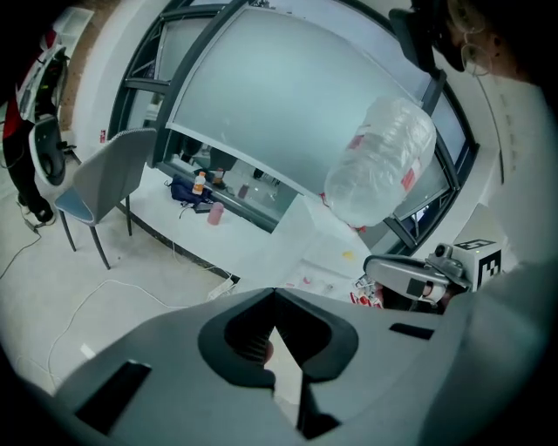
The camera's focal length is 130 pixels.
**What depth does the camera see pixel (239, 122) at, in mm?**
Around 747 millimetres.

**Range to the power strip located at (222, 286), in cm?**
Approximately 82.9 centimetres.

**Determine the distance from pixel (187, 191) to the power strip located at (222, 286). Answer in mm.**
~693 millimetres

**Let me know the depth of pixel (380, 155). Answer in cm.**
It's roughly 26.6 centimetres from the lens.

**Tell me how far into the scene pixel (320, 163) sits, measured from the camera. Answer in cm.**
Estimated at 84.7 centimetres.

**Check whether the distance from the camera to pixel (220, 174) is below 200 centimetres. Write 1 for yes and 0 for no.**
1

